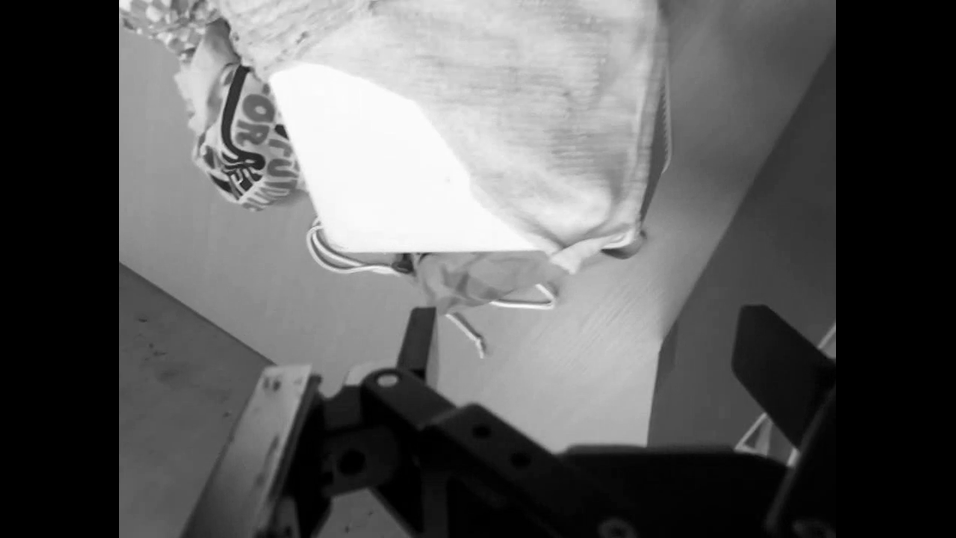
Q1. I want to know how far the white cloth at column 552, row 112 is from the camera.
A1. 33.4 cm

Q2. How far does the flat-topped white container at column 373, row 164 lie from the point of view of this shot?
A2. 42.0 cm

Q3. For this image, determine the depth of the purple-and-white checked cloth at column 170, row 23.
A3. 53.0 cm

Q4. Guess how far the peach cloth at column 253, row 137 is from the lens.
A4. 56.3 cm

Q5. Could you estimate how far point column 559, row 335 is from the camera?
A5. 64.5 cm

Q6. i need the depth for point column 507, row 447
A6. 8.8 cm

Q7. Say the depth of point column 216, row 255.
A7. 79.9 cm

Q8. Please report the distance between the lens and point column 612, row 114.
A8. 32.9 cm

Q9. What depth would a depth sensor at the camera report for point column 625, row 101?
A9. 32.6 cm

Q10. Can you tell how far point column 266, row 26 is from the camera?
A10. 39.7 cm

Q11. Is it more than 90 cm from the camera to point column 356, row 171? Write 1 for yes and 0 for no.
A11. 0

